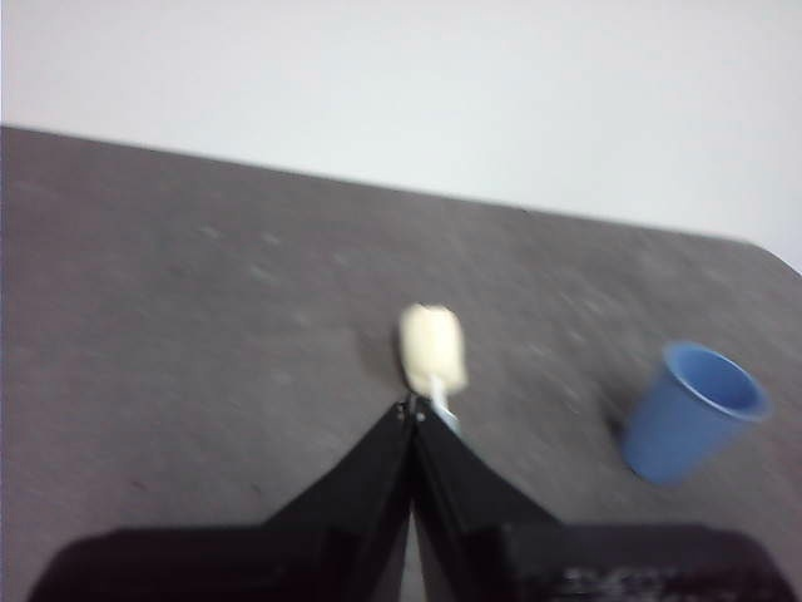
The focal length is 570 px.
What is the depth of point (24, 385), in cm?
39.9
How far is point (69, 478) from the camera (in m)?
0.35
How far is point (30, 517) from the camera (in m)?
0.33
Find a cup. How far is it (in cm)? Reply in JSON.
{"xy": [692, 411], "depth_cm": 43.4}
